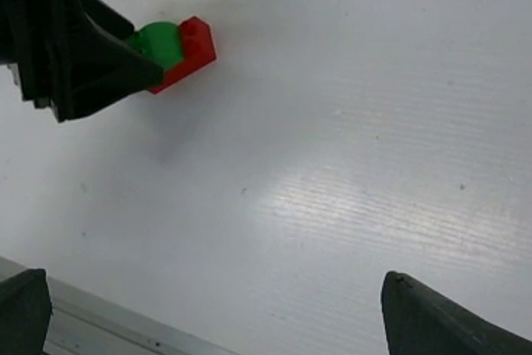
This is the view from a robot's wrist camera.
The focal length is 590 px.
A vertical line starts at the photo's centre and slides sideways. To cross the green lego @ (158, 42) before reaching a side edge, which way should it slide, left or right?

Left

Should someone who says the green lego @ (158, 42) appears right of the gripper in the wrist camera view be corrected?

Yes

